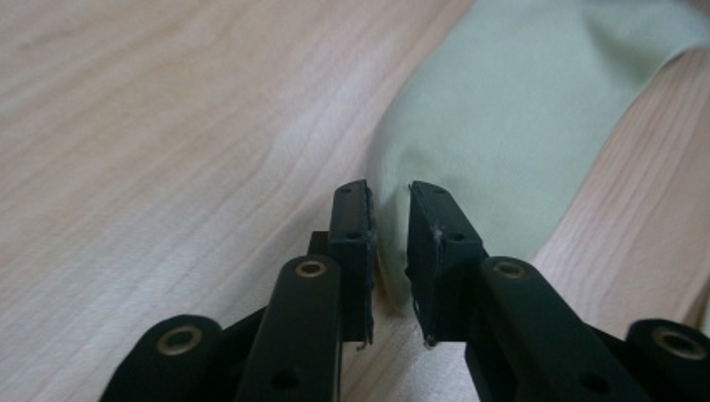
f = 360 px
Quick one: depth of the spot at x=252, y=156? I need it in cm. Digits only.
12.8
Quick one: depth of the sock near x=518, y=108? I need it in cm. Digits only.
13.0
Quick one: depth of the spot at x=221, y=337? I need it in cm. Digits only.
6.0
